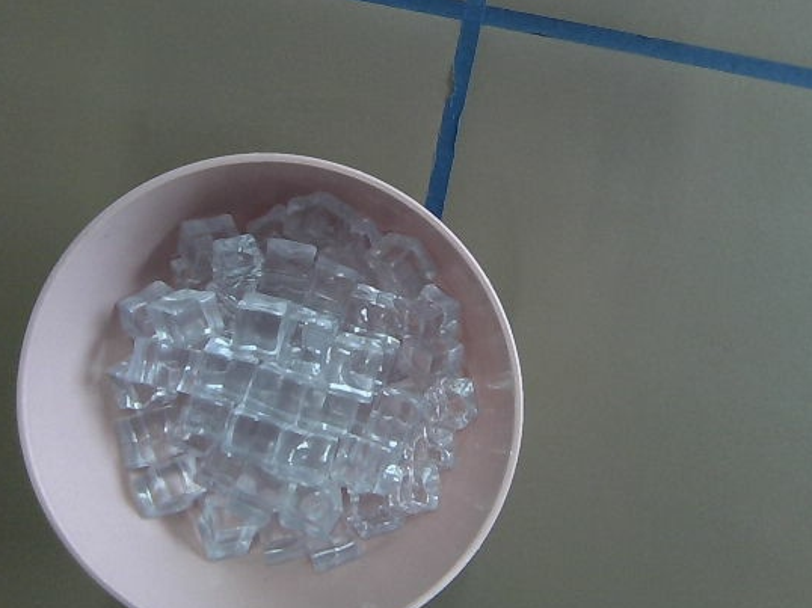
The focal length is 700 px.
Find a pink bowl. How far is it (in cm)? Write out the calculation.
Pixel: (144, 561)
Edge pixels: (18, 389), (521, 389)
Apparent size = 521 − 18 = 503 px
Physical size ≈ 20.1 cm
Distance from the camera = focal length × physical size / apparent size = 700 × 20.1 / 503 = 28.0 cm
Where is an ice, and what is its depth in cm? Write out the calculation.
Pixel: (165, 489)
Edge pixels: (134, 498), (193, 479)
Apparent size = √((193 − 134)² + (498 − 479)²) = 62 px
Physical size ≈ 2.8 cm
Distance from the camera = focal length × physical size / apparent size = 700 × 2.8 / 62 = 31.6 cm
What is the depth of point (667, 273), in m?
0.369
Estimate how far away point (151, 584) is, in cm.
29.9
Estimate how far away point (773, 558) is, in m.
0.377
